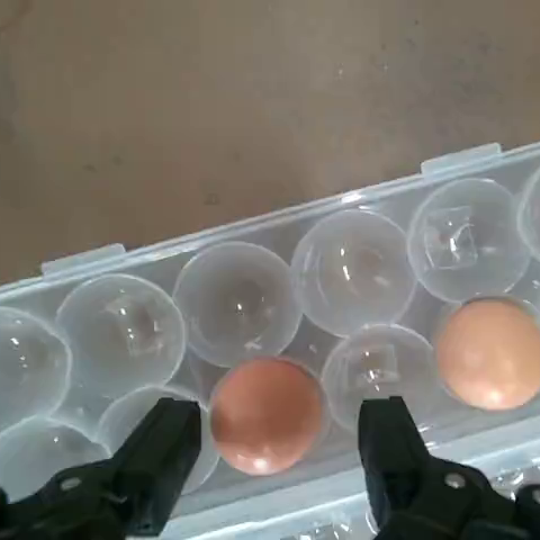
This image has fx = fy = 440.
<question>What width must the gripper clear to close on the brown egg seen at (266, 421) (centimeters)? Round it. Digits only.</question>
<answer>4</answer>
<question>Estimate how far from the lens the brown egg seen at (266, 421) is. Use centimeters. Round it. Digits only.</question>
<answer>16</answer>
